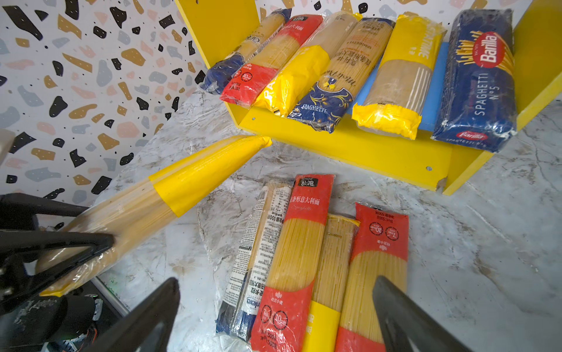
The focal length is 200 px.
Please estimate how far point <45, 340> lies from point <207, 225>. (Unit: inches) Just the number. 11.5
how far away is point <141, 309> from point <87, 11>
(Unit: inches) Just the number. 28.9
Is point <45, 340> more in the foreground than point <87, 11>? Yes.
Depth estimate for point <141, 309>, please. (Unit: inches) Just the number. 2.8
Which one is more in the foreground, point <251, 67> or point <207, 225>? point <251, 67>
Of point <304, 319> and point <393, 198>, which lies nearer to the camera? point <304, 319>
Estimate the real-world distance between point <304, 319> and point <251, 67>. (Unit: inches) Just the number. 15.7
